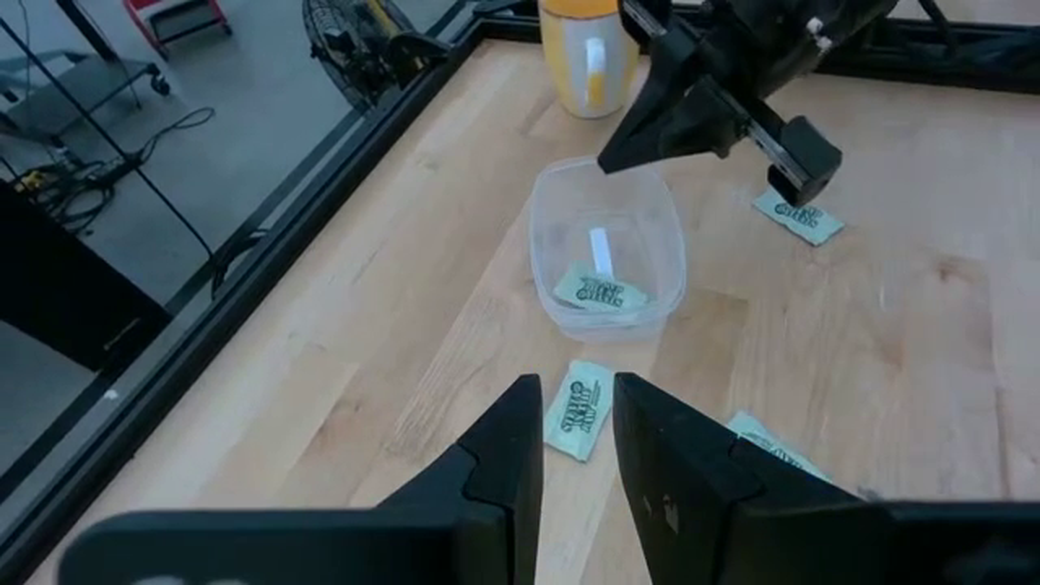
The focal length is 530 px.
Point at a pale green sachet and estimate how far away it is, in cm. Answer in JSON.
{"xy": [582, 403], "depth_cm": 32.4}
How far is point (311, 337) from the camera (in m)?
0.38
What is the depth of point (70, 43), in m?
2.35
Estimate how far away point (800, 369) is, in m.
0.32
